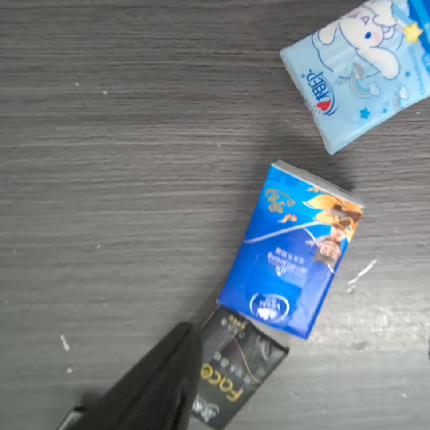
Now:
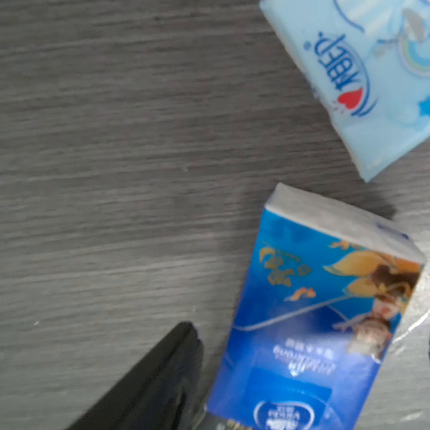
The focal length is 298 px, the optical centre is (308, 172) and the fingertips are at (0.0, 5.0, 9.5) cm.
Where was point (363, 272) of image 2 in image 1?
[326, 207]
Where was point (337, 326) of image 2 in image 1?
[308, 242]
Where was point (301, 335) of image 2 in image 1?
[285, 246]
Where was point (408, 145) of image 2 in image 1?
[355, 134]
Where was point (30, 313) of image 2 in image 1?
[95, 238]
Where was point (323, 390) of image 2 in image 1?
[296, 289]
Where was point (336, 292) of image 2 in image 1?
[309, 219]
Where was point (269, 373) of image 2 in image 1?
[263, 272]
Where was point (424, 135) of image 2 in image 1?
[364, 129]
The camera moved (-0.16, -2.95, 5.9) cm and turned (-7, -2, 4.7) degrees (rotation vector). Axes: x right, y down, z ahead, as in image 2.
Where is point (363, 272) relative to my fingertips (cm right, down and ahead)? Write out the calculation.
In image 1: (326, 207)
Lens distortion: small
With the camera's turn undone = (326, 207) rotated by (7, 2, -4.7) degrees = (338, 169)
Parallax in y = 169 − 272 = -103 px
Pixels from centre = 169 − 172 = -3 px
Depth = (focal length × move down − pixels from centre × move ahead) / parallax = (298 × (-2.95) − (-3) × 5.9) / (-103) = (-879.1 − (-17.7)) / (-103) = -861.4 / (-103) = 8.4 cm
Right of the camera ≈ 1.5 cm
Down from the camera ≈ 2.6 cm
Offset = (right, down, depth) − fingertips = (1.5, 2.6, 8.4) − (0.0, 5.0, 9.5) = (1.5, -2.4, -1.1) cm
Would closing now pinch that exact spot? no
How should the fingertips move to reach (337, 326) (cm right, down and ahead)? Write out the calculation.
In image 1: (308, 242)
Lens distortion: small
With the camera's turn undone = (308, 242) rotated by (7, 2, -4.7) degrees = (322, 204)
Parallax in y = 204 − 326 = -122 px
Pixels from centre = 204 − 172 = 32 px
Depth = (focal length × move down − pixels from centre × move ahead) / parallax = (298 × (-2.95) − 32 × 5.9) / (-122) = (-879.1 − 188.8) / (-122) = -1067.9 / (-122) = 8.8 cm
Right of the camera ≈ 0.9 cm
Down from the camera ≈ 4.2 cm
Offset = (right, down, depth) − fingertips = (0.9, 4.2, 8.8) − (0.0, 5.0, 9.5) = (0.9, -0.8, -0.7) cm
Would closing now pinch that exact spot? maybe
